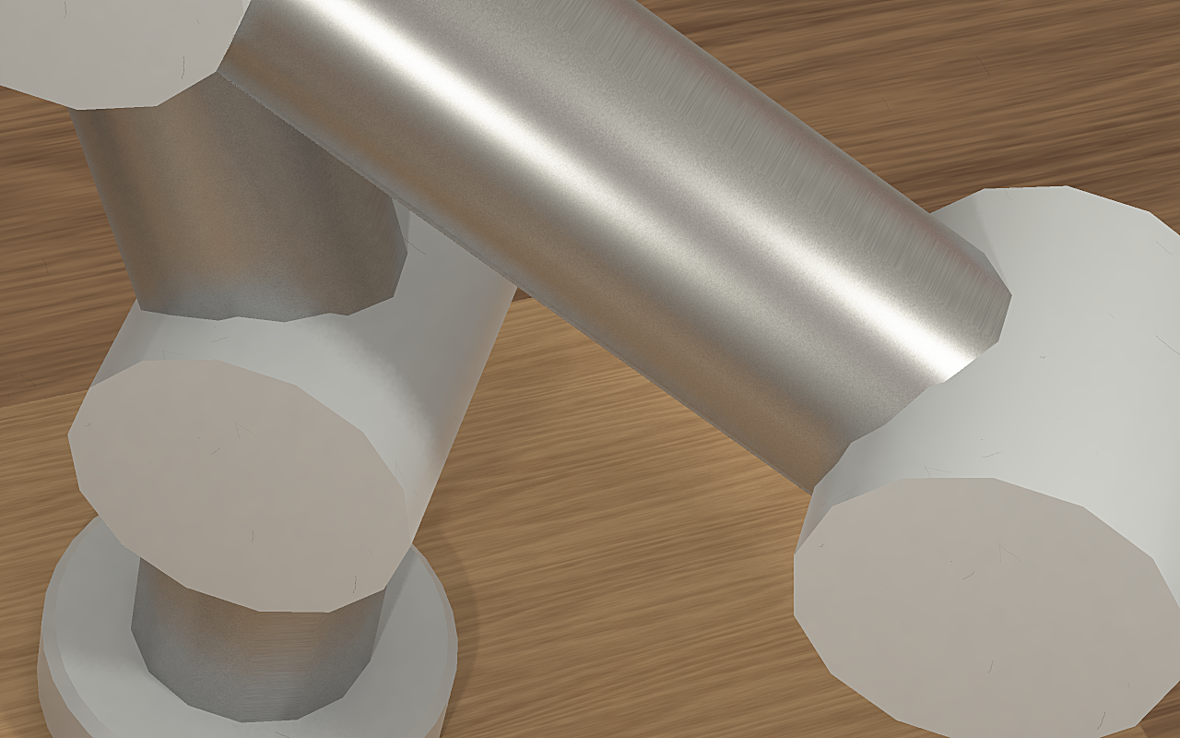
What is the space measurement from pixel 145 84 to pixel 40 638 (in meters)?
0.300

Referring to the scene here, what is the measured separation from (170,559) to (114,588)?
0.112 meters

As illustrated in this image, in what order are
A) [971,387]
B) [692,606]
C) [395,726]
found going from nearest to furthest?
[971,387] < [395,726] < [692,606]

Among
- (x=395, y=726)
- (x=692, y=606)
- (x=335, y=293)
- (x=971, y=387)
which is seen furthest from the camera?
(x=692, y=606)

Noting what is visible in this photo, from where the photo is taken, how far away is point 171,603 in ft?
3.571

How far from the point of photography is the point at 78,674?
1.115m

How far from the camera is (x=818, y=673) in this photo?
3.994ft

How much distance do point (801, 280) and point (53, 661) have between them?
34.6cm

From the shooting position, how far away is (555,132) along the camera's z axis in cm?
88.8

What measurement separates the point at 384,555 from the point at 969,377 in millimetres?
203

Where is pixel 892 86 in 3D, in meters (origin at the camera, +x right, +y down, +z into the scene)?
(0.233, -0.217, 2.597)

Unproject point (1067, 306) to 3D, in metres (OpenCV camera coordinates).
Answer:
(0.129, -0.017, 0.914)

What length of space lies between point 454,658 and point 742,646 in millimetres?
122

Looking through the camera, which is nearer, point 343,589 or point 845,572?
point 845,572

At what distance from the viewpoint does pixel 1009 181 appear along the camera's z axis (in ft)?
8.364

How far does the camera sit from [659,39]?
90.7 centimetres

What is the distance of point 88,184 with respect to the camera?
93.39 inches

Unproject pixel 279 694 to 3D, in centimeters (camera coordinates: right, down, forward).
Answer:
(-10.2, 10.6, 110.6)

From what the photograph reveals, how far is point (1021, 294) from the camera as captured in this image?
3.009 ft

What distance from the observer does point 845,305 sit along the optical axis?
896 mm

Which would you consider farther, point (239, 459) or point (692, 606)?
point (692, 606)

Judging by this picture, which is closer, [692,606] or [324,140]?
[324,140]

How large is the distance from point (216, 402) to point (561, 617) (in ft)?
0.872
